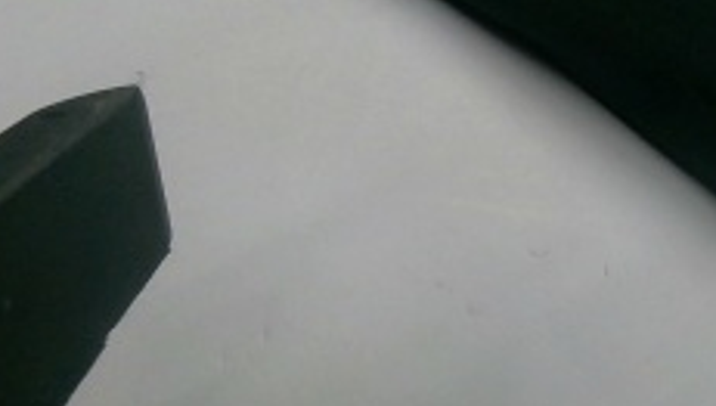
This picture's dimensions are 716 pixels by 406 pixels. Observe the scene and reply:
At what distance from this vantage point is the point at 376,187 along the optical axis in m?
0.183

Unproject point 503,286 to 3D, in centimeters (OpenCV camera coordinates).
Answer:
(3.5, 2.0, 16.0)

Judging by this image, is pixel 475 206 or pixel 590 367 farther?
pixel 475 206

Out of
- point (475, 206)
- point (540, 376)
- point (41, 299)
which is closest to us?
point (41, 299)

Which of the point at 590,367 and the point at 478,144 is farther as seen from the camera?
the point at 478,144

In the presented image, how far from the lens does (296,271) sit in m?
0.166

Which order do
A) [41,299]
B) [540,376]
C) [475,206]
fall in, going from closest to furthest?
[41,299] < [540,376] < [475,206]

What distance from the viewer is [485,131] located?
0.194m

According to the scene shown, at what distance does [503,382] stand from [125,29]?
16.8 cm

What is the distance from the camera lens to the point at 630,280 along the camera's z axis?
162mm

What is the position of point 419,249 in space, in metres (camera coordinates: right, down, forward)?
(0.016, 0.011, 0.169)

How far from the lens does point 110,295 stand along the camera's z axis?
0.274 feet

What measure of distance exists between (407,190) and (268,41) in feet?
0.266

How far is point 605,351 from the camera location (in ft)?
0.488

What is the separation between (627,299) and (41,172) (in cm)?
13.2

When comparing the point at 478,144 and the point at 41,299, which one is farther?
the point at 478,144

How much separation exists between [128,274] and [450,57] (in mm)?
154

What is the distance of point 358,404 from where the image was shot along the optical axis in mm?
145

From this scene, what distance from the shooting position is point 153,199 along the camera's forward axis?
0.092 meters

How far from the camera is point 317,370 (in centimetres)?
15.0

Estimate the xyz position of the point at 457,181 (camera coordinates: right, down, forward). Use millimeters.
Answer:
(27, -6, 181)

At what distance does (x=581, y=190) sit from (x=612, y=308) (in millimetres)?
38

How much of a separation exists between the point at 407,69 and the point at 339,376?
10.6cm
